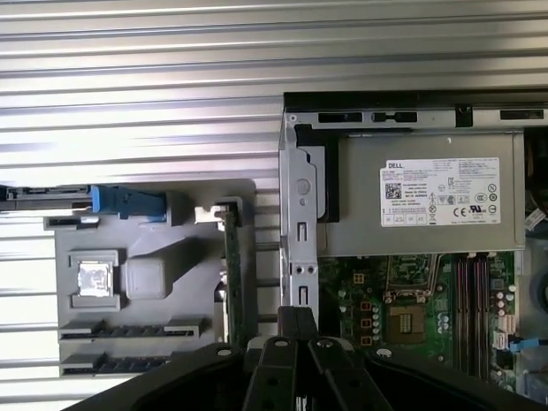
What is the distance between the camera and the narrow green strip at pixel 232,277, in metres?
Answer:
Somewhere near 0.310 metres.
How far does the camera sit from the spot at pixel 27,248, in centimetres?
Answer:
Estimated at 37.8 centimetres.
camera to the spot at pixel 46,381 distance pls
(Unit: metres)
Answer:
I'd say 0.378 metres.
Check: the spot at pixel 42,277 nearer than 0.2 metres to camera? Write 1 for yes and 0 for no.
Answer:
0
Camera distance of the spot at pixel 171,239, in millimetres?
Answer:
371 millimetres from the camera.
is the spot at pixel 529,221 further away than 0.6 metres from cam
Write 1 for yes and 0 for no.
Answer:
0
